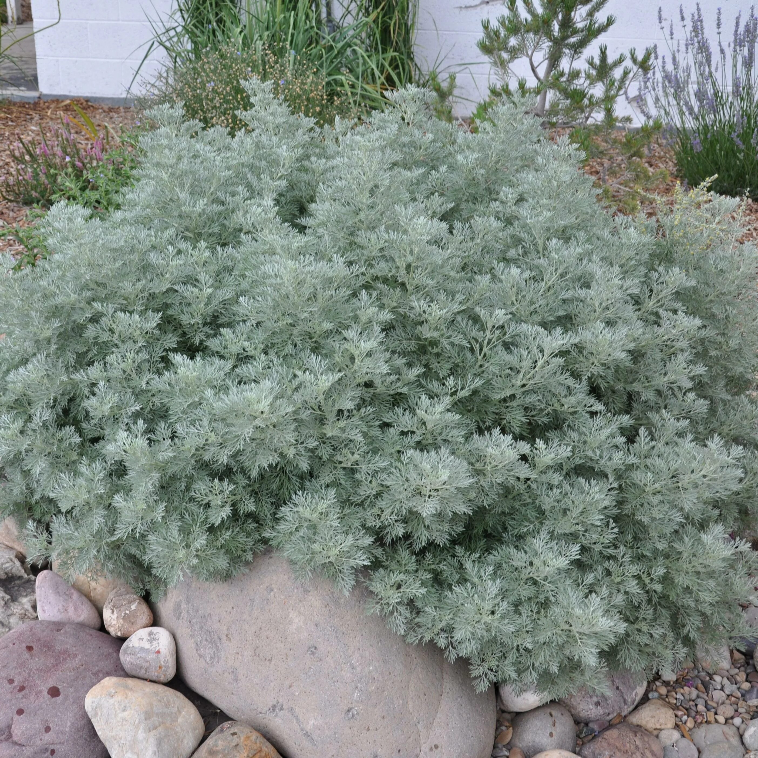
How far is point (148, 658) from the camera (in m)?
2.254
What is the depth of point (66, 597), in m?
2.428
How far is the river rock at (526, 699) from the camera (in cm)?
231.4
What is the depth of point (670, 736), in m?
2.287
